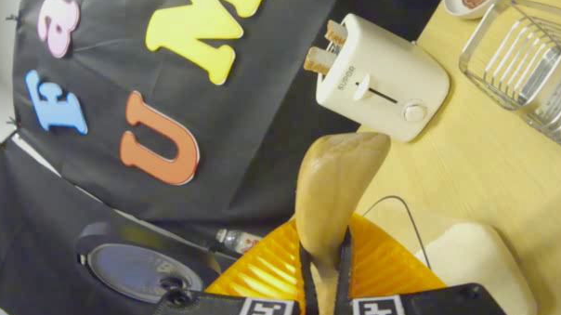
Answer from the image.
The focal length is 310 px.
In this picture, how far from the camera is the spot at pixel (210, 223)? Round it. roughly 106 cm
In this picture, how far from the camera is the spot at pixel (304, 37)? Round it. roughly 64 cm
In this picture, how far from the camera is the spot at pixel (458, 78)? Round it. roughly 35 cm
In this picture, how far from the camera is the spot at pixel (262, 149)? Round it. roughly 84 cm
